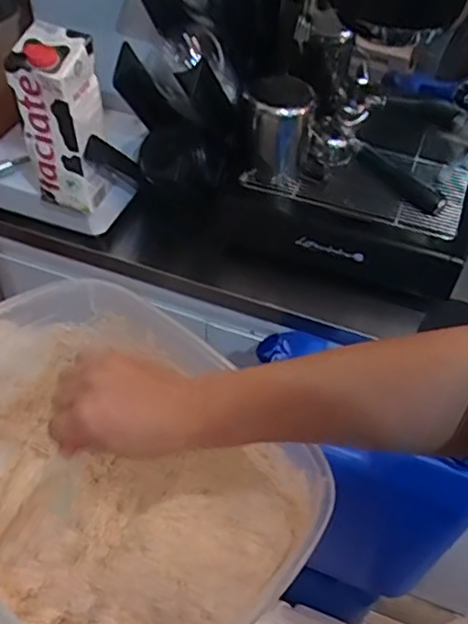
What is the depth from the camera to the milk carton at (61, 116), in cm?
73.1
